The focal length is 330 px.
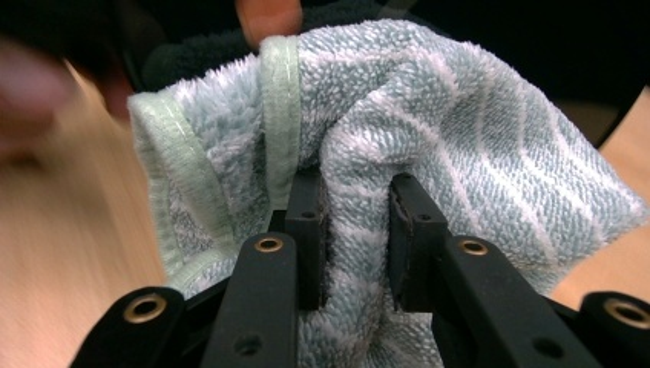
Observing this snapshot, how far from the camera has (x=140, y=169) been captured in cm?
18.3

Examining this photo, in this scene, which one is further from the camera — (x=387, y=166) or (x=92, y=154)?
(x=92, y=154)

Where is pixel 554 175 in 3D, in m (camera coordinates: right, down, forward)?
(0.069, -0.003, 0.099)

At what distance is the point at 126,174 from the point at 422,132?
16.1 cm

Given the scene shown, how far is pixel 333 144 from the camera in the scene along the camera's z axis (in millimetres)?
88

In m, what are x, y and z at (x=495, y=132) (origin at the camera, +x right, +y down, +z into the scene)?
(0.052, -0.016, 0.099)

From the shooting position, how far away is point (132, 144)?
19.4cm

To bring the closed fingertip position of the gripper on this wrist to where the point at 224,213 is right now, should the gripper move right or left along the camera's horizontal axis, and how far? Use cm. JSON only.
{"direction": "left", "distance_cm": 3.7}

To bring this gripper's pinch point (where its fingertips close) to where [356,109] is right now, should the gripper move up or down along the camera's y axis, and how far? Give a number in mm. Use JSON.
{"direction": "up", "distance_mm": 28}

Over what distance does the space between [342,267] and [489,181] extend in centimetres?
5.1

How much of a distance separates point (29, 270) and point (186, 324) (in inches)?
4.91

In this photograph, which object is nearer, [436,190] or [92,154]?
[436,190]

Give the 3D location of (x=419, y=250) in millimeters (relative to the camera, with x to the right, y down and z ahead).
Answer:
(21, 15, 74)

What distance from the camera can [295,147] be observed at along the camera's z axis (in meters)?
0.089

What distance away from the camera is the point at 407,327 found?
3.47 inches

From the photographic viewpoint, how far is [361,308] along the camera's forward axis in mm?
82

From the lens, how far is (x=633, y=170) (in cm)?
25.7

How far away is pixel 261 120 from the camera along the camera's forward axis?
0.087 meters

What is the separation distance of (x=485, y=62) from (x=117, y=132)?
20.0 cm

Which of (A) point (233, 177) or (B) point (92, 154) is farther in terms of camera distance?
(B) point (92, 154)

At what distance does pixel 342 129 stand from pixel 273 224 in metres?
0.030

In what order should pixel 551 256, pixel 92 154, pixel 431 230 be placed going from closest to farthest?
1. pixel 431 230
2. pixel 551 256
3. pixel 92 154

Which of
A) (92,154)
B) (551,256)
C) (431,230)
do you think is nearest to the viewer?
(431,230)

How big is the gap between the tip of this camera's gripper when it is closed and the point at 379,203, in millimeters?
26

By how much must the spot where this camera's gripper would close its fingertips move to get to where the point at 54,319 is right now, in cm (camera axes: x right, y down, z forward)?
(-11.3, 4.4, 1.6)

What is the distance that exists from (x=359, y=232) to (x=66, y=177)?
0.551 feet

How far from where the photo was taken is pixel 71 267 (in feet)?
0.465
